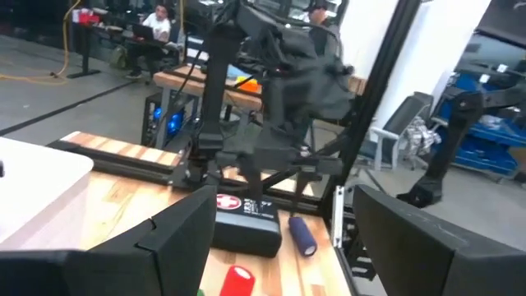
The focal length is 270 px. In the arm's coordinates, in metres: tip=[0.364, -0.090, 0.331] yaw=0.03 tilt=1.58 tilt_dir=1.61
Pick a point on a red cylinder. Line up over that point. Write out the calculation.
Red cylinder: pixel (240, 279)
Going straight down, the gripper lands: below the picture
Offset right in the picture ≈ 0.018 m
Offset up in the picture ≈ 0.193 m
Picture right, in the arm's axes = (cos(yaw), sin(yaw)) = (cos(0.03), sin(0.03)) = (1.000, 0.030)
Picture up, in the arm's axes = (-sin(yaw), cos(yaw)) = (-0.030, 1.000)
Move = offset right × picture right + offset up × picture up = 0.018 × (1.000, 0.030) + 0.193 × (-0.030, 1.000) = (0.012, 0.194) m
Target = tip + move = (0.364, -0.090) + (0.012, 0.194) = (0.376, 0.104) m
Distance to move = √(0.012² + 0.194²) = 0.194 m
Lined up before moving (within 0.02 m)? 0.194 ≥ 0.02, so no
